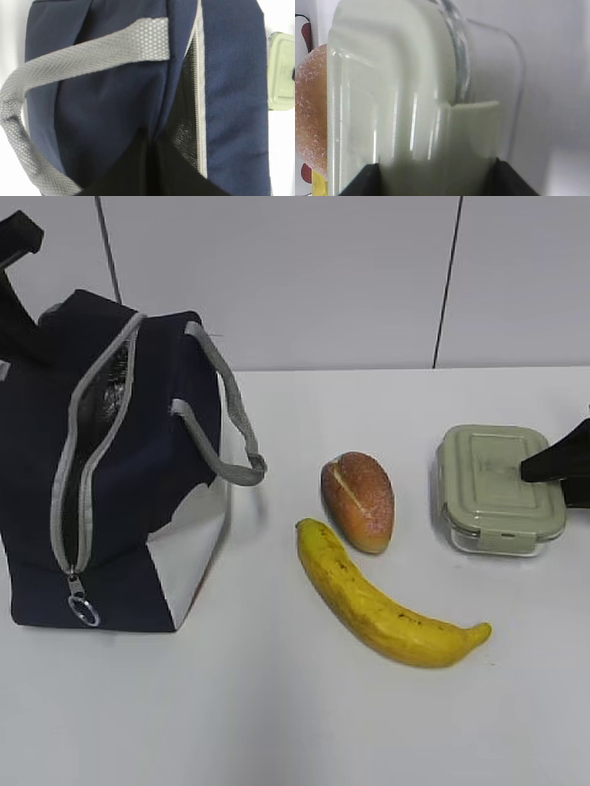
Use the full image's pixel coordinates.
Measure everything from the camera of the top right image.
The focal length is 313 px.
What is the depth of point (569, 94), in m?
0.12
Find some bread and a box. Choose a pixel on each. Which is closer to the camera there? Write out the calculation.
Bread: at (307, 117), depth ≈ 22.6 cm
Box: at (404, 73), depth ≈ 9.5 cm
Comparison: 9.5 < 22.6
Closer to the camera: box
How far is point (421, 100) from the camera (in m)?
0.09
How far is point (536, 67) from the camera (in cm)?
13.3
